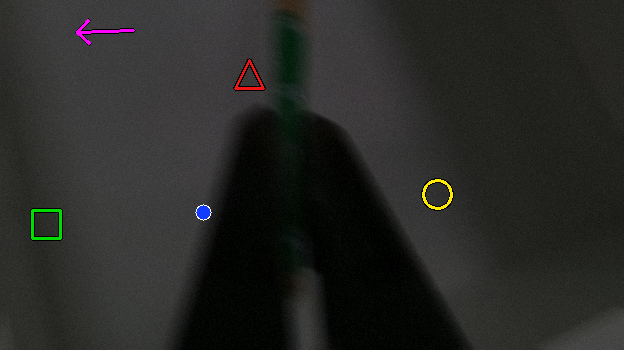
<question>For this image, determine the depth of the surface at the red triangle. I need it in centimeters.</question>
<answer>30.0</answer>
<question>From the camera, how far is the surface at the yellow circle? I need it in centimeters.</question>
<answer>32.5</answer>
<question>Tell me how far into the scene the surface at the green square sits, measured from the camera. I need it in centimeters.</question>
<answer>24.8</answer>
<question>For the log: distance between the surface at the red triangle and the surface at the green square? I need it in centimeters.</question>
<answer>13.8</answer>
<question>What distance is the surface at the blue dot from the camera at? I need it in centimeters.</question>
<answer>27.2</answer>
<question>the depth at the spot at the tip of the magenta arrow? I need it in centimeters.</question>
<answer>27.4</answer>
